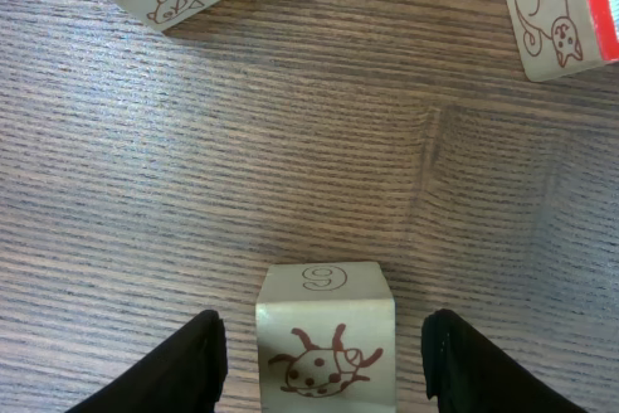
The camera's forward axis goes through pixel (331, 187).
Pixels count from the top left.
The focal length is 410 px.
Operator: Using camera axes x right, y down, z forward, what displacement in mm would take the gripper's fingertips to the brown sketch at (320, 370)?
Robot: (-1, 6, -7)
